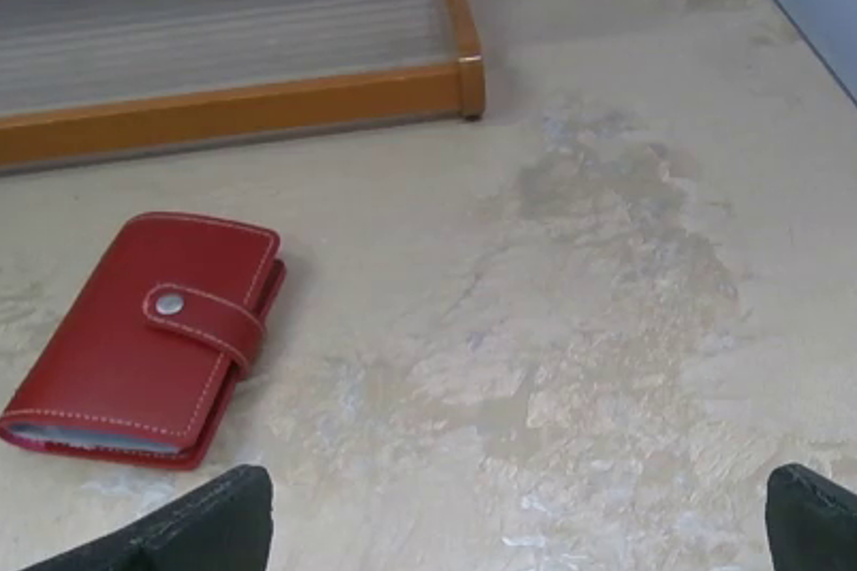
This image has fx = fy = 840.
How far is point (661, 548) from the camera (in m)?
0.273
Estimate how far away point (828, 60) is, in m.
0.434
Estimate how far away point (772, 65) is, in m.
0.430
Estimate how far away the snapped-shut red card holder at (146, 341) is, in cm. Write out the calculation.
Actual size: about 10.7 cm
Edge pixels: (90, 457), (219, 218)
Size in pixels = sqrt((219 - 90)^2 + (457 - 218)^2) = 272 px
Depth = focal length * actual size / size in pixels = 840 * 10.7 / 272 = 33.0 cm
